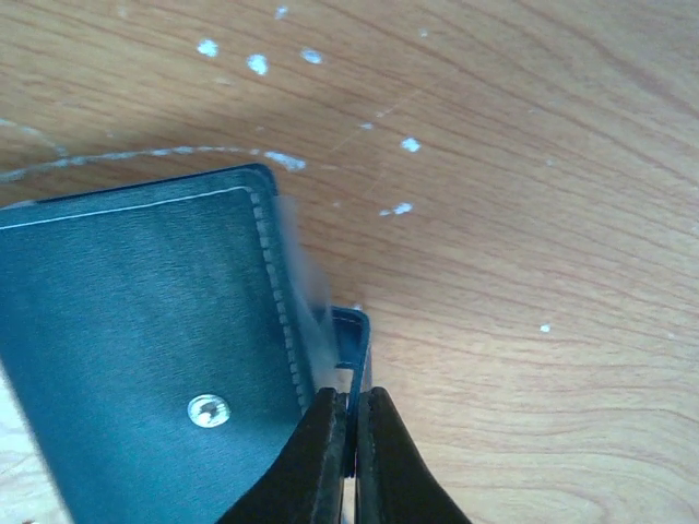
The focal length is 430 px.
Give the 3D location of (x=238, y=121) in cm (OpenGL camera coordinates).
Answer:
(-2.9, 3.6, -11.0)

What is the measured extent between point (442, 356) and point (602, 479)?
8.9 centimetres

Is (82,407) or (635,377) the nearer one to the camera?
(82,407)

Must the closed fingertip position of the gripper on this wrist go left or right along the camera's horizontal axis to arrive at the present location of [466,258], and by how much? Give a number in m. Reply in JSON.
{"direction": "right", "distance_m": 0.034}

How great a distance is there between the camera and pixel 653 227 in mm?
136

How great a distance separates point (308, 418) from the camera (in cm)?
7.4

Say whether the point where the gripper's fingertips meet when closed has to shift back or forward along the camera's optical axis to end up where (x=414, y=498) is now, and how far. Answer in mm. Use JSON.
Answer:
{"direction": "back", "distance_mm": 43}

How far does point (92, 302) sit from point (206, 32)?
0.227ft

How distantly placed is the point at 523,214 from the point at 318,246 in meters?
0.063

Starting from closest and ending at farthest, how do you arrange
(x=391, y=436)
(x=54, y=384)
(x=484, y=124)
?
(x=391, y=436) < (x=54, y=384) < (x=484, y=124)

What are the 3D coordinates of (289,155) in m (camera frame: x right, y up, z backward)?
(-0.016, 0.028, -0.114)

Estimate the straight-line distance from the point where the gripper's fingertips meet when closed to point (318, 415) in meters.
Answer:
0.022

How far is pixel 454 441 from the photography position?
147mm

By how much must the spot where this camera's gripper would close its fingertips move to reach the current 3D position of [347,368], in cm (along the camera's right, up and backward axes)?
(-0.2, 0.4, -1.7)

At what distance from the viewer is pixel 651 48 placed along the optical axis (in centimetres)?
12.1

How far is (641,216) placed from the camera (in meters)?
0.135

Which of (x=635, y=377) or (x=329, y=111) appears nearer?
(x=329, y=111)

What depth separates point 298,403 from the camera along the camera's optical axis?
97 millimetres

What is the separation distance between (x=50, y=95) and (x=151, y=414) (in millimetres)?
80

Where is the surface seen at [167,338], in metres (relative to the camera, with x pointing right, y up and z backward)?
(-0.039, -0.017, -0.092)

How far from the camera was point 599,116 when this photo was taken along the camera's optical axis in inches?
4.88

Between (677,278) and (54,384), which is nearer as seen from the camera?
(54,384)

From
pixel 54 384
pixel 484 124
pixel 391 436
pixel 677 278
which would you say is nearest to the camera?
pixel 391 436

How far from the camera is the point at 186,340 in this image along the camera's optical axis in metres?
0.092

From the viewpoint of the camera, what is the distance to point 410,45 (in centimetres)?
11.1

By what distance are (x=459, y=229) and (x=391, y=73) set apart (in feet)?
0.157

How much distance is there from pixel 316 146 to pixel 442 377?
0.083 metres
